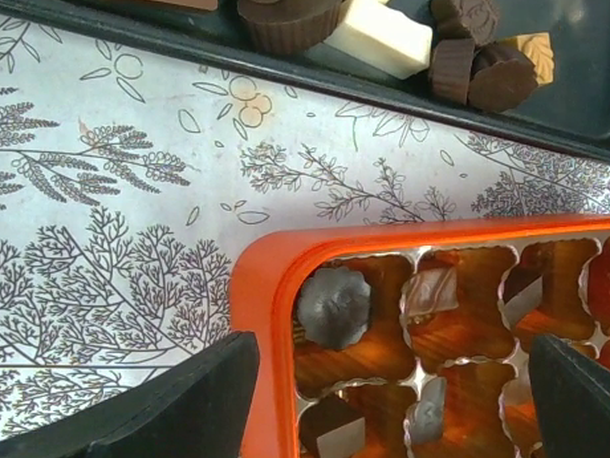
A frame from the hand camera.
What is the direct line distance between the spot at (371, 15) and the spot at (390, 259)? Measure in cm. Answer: About 8.6 centimeters.
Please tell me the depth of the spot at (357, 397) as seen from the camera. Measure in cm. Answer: About 21.1 centimeters.
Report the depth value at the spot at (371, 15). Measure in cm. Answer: About 20.3 centimeters.
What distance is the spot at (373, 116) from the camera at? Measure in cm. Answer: About 22.8 centimeters.
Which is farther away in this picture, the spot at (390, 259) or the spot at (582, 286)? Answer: The spot at (582, 286).
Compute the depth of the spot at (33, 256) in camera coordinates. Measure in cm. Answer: About 19.1 centimeters.
